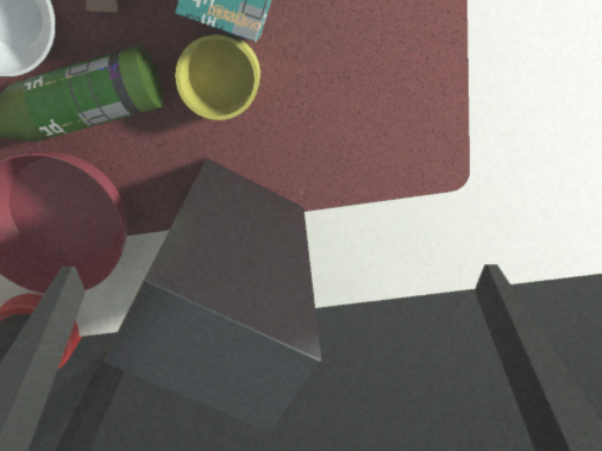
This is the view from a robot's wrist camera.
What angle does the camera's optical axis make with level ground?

66°

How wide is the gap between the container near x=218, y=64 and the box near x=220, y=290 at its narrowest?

4.6 cm

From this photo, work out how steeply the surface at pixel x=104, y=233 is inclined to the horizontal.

0°

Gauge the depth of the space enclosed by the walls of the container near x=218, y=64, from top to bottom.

3.5 cm

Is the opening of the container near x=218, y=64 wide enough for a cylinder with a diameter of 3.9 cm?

yep

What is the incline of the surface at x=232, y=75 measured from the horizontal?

0°

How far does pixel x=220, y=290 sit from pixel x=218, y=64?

22.6 cm

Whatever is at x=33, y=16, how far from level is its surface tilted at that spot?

1°

